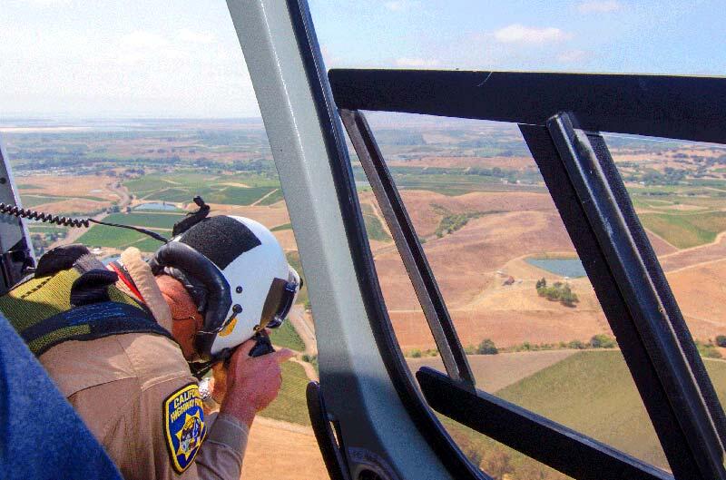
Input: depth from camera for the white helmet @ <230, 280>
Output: Looks like 1.465 m.
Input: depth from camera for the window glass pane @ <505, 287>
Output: Looks like 1.064 m.
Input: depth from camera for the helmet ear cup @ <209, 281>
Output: Looks like 1.410 m.
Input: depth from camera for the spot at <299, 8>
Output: Looks like 1.139 m.
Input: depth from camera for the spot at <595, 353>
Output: Looks like 0.984 m.
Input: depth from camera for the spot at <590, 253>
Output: Looks like 0.924 m.
